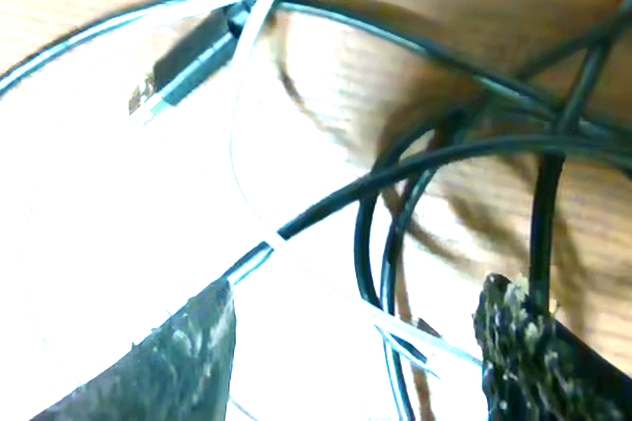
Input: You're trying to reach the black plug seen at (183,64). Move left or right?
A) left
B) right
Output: A)
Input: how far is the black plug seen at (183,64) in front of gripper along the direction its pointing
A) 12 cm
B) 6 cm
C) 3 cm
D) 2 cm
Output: B)
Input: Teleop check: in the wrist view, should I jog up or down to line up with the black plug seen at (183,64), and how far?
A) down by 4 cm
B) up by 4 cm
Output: B)
